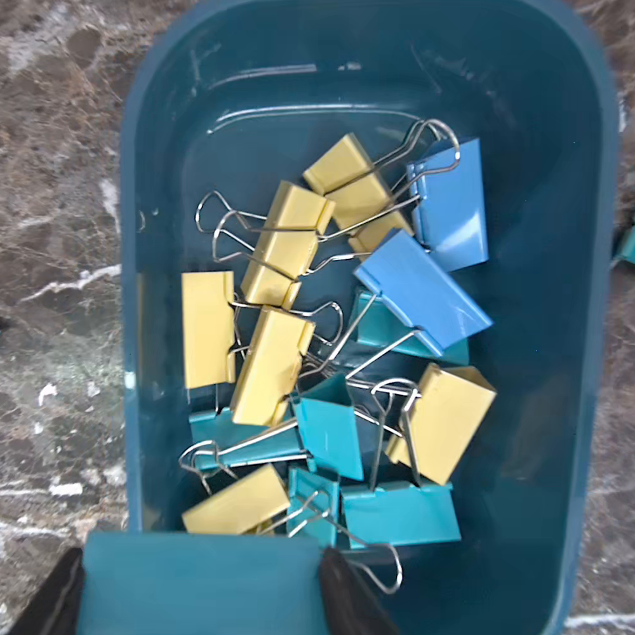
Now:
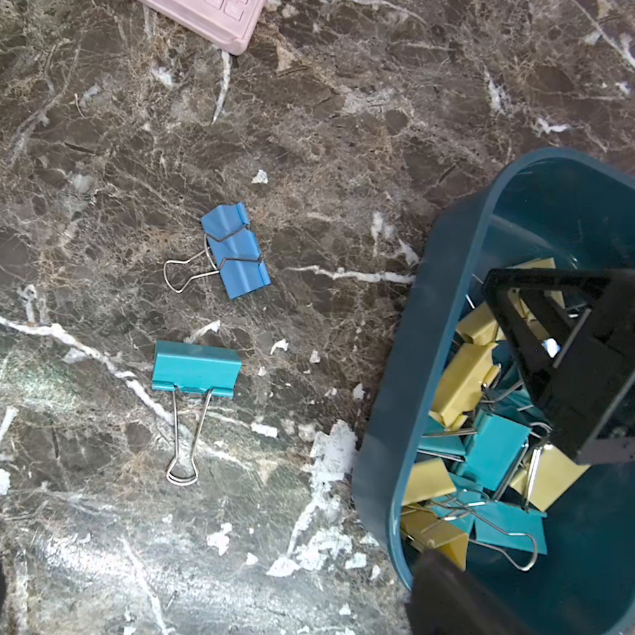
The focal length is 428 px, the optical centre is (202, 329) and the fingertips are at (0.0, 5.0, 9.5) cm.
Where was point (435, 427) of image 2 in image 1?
[246, 431]
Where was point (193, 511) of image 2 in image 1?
[24, 594]
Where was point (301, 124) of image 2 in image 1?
out of view
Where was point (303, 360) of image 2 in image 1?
[80, 398]
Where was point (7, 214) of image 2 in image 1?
out of view
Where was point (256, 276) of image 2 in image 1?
out of view
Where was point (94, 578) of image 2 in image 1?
out of view
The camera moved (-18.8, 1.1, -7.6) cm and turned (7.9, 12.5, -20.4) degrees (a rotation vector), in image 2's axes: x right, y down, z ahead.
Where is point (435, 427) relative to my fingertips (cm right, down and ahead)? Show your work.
Same point in image 1: (246, 431)
Lens distortion: small
With the camera's turn undone = (246, 431) rotated by (-7.9, -12.5, 20.4) degrees = (102, 489)
Parallax in x = 102 - 435 = -333 px
Pixels from centre = 102 - 202 = -100 px
Depth = (focal length * move right - pixels from centre * move ahead) / parallax = (428 * (-18.8) - (-100) * (-7.6)) / (-333) = (-8046.4 - 760) / (-333) = -8806.4 / (-333) = 26.4 cm
Right of the camera ≈ 14.4 cm
Down from the camera ≈ 5.7 cm
Offset = (right, down, depth) - fingertips = (14.4, 5.7, 26.4) - (0.0, 5.0, 9.5) = (14.4, 0.7, 16.9) cm
Between the fingers? no
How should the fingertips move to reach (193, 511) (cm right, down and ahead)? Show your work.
Same point in image 1: (24, 594)
Lens distortion: small
With the camera's turn undone = (24, 594) rotated by (-7.9, -12.5, 20.4) degrees = (-246, 613)
Parallax in x = -246 - 193 = -439 px
Pixels from centre = -246 - 202 = -448 px
Depth = (focal length * move right - pixels from centre * move ahead) / parallax = (428 * (-18.8) - (-448) * (-7.6)) / (-439) = (-8046.4 - 3404.8) / (-439) = -11451.2 / (-439) = 26.1 cm
Right of the camera ≈ -0.5 cm
Down from the camera ≈ 10.4 cm
Offset = (right, down, depth) - fingertips = (-0.5, 10.4, 26.1) - (0.0, 5.0, 9.5) = (-0.5, 5.4, 16.6) cm
Between the fingers? no
